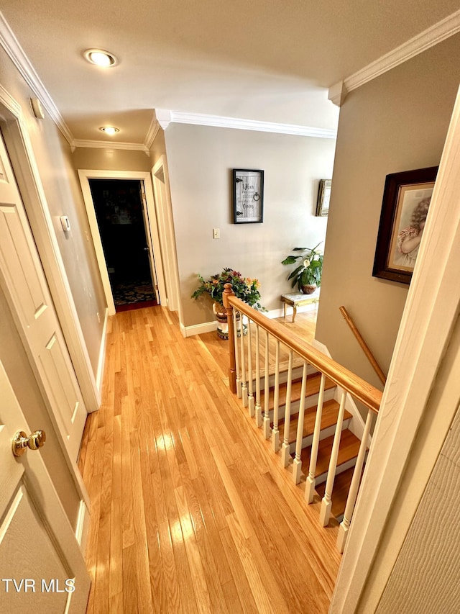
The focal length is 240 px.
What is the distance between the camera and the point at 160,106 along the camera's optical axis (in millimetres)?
2162

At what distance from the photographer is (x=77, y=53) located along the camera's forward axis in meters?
1.42

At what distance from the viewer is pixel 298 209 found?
10.6ft

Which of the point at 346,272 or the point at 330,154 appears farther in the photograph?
the point at 330,154

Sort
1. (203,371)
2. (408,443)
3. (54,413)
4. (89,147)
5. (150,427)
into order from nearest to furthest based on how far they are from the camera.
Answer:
(408,443), (54,413), (150,427), (203,371), (89,147)

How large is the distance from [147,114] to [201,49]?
1.12 metres

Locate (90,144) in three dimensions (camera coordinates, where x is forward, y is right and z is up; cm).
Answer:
(302, -178, 208)

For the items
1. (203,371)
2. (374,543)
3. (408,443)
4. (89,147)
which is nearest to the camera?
(408,443)

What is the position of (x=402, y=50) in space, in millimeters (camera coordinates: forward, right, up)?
(1426, 1041, 1548)

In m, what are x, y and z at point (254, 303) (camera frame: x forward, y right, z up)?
(3.03, 0.32, 0.05)

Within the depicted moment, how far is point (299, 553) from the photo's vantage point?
112 centimetres

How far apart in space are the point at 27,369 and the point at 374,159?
2.46m

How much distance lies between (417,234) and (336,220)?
0.73m

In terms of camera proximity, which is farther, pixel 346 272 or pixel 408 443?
pixel 346 272

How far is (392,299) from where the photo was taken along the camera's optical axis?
1.74 metres

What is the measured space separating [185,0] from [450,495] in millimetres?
1995

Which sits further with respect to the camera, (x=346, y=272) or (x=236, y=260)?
(x=236, y=260)

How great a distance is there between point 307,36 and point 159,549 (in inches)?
111

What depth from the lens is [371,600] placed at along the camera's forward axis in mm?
670

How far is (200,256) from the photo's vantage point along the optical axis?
9.37 ft

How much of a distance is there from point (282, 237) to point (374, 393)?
2.81 metres

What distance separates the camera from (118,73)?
163 centimetres

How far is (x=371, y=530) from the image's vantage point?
62 centimetres
